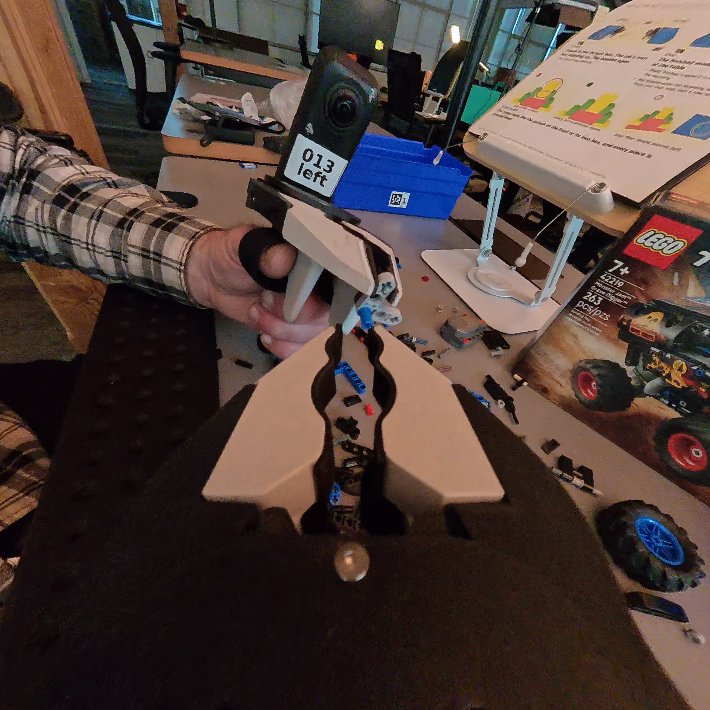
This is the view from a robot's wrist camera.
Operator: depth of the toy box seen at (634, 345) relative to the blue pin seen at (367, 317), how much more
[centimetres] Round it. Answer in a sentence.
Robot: Seen from the camera, the toy box seen at (634, 345) lies further off than the blue pin seen at (367, 317) by about 13 cm.
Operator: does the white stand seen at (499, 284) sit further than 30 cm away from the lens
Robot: Yes
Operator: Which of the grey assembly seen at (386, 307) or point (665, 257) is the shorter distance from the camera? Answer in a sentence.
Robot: Between point (665, 257) and the grey assembly seen at (386, 307), the nearer to the camera turns out to be the grey assembly seen at (386, 307).
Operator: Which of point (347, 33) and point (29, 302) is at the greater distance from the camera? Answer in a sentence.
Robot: Of the pair point (347, 33) and point (29, 302), the one farther out is point (347, 33).
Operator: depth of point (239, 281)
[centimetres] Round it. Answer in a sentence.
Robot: From the lens, point (239, 281) is about 22 cm away.
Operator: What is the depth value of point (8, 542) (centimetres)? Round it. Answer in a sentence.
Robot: Point (8, 542) appears at a camera distance of 19 cm.
